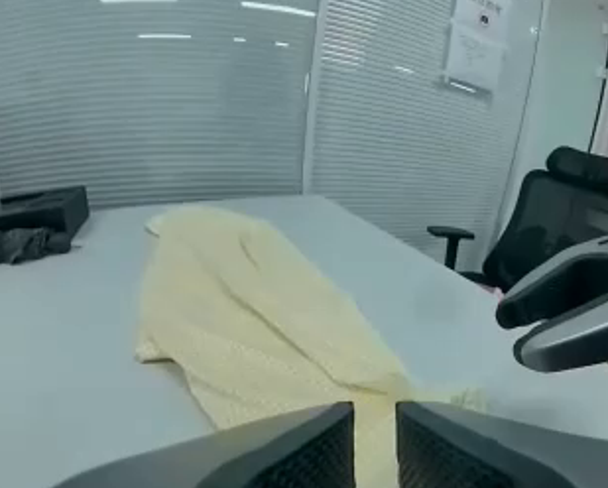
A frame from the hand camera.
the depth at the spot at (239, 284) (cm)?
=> approximately 42.0 centimetres
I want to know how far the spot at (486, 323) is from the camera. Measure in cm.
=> approximately 35.9 centimetres
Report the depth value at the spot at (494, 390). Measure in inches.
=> approximately 9.9 inches
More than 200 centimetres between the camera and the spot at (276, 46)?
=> no
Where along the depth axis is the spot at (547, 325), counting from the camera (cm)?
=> approximately 12.8 centimetres
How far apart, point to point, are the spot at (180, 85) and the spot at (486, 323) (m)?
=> approximately 0.982 metres
